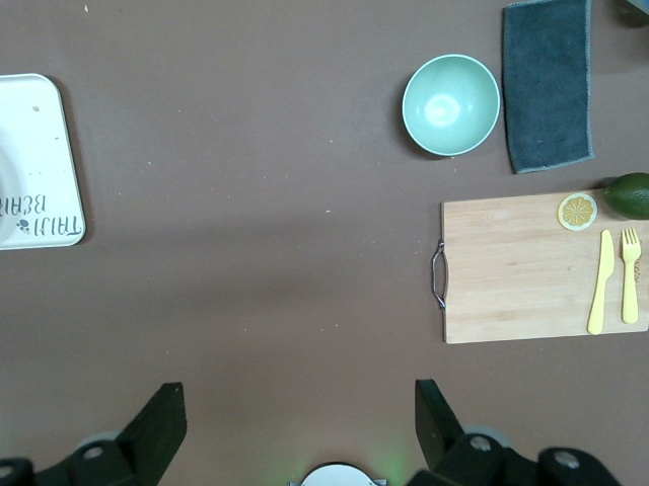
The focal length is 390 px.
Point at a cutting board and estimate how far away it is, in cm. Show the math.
Position in the image: (521, 272)
Endpoints: (543, 195), (549, 336)
Size in pixels = sqrt((549 - 543)**2 + (336 - 195)**2) = 141 px
Real size ~ 23.5 cm
Depth = focal length * real size / size in pixels = 390 * 23.5 / 141 = 65.0 cm
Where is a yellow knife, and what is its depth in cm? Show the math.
Position in the image: (606, 255)
Endpoints: (594, 334), (610, 233)
Size in pixels = sqrt((610 - 594)**2 + (334 - 233)**2) = 102 px
Real size ~ 16.7 cm
Depth = focal length * real size / size in pixels = 390 * 16.7 / 102 = 63.9 cm
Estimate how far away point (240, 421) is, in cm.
70.7
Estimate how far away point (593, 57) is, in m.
0.567
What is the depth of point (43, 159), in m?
0.621
